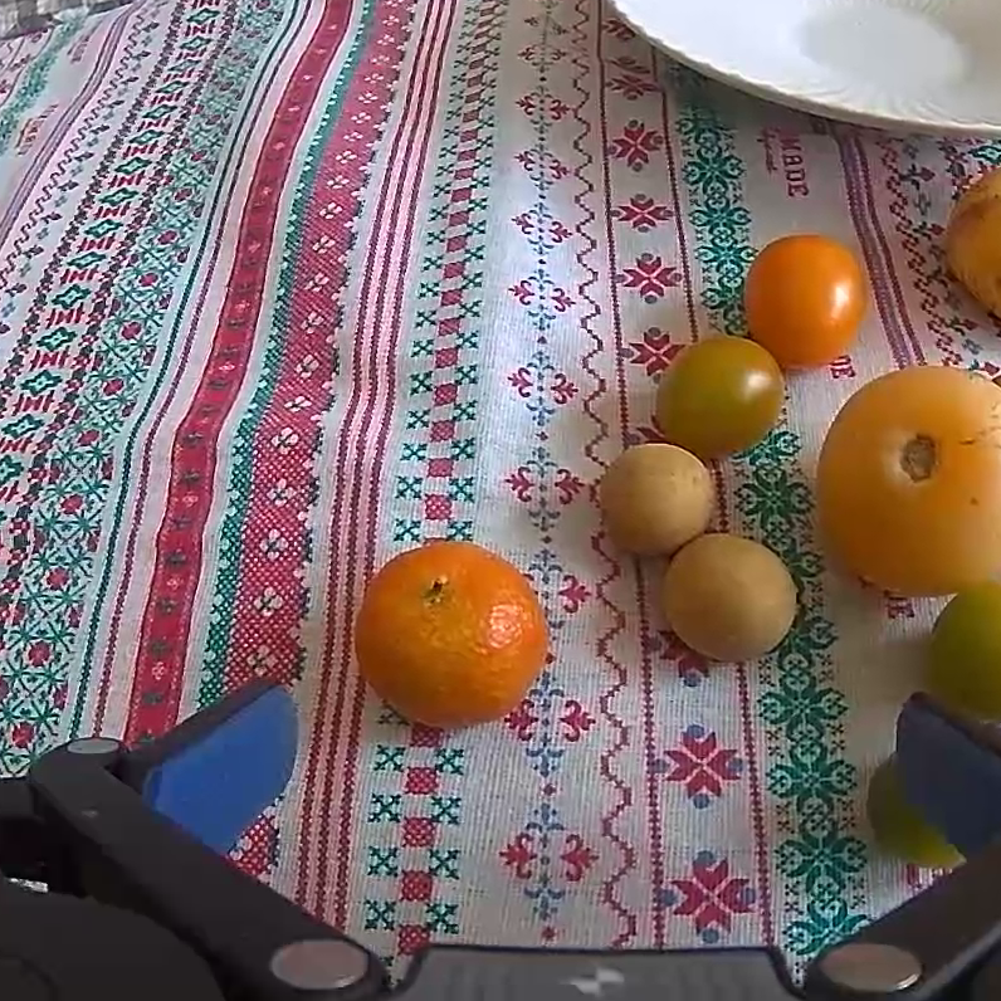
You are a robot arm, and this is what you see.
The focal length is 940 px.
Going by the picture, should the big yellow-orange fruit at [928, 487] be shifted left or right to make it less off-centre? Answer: left
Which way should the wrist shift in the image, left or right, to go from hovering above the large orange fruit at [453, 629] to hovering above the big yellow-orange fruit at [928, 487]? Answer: right
